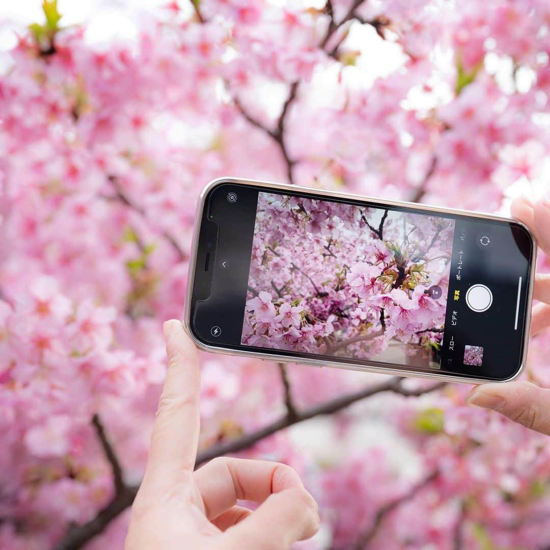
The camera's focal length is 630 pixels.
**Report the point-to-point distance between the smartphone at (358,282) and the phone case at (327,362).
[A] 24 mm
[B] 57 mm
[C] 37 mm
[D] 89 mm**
C

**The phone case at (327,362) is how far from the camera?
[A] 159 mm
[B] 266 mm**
B

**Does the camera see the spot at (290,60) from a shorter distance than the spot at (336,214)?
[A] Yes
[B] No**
B

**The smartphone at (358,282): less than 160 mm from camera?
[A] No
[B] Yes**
A

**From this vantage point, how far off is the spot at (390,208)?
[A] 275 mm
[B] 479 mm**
A

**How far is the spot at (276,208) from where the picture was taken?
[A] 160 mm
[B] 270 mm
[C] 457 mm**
B

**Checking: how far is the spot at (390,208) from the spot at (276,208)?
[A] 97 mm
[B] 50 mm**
B

